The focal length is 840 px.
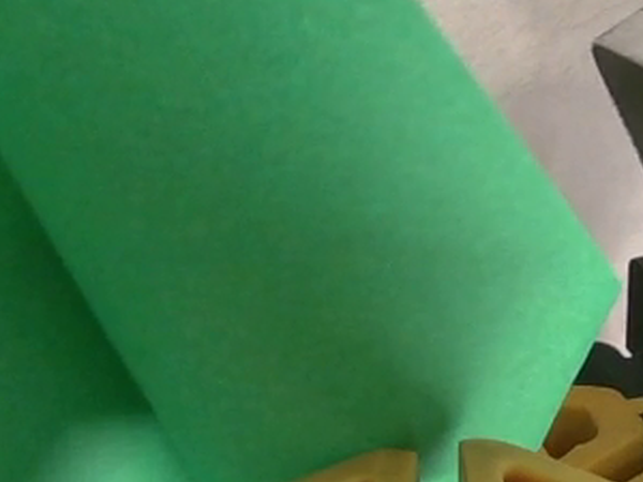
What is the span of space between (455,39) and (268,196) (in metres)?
0.076

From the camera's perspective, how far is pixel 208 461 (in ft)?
0.308

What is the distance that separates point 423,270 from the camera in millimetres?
88

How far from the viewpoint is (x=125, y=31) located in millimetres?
73

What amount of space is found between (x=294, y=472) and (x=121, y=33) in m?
0.051

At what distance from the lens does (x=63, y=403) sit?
9.4 cm

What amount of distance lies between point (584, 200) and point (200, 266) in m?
0.137

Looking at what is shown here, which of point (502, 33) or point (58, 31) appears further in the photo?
point (502, 33)

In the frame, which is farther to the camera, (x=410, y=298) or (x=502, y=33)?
(x=502, y=33)

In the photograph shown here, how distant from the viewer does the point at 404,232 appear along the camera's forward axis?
0.086 m

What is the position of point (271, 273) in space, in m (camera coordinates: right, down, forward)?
(-0.005, 0.003, 0.084)

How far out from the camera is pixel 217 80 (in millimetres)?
75

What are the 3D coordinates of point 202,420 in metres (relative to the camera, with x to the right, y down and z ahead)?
(-0.012, 0.019, 0.091)

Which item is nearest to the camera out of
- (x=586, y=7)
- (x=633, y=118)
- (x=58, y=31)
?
(x=58, y=31)

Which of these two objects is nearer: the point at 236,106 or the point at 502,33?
the point at 236,106

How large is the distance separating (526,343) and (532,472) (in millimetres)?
20

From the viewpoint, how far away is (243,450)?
0.305ft

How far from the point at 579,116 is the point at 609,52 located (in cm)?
6.5

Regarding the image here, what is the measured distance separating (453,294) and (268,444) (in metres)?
0.025

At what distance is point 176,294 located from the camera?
0.085 metres

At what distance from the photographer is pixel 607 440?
134mm

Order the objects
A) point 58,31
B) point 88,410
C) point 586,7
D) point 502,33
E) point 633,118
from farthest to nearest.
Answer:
point 586,7 → point 502,33 → point 633,118 → point 88,410 → point 58,31

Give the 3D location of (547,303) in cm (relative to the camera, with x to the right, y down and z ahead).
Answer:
(2.7, 0.7, 9.8)
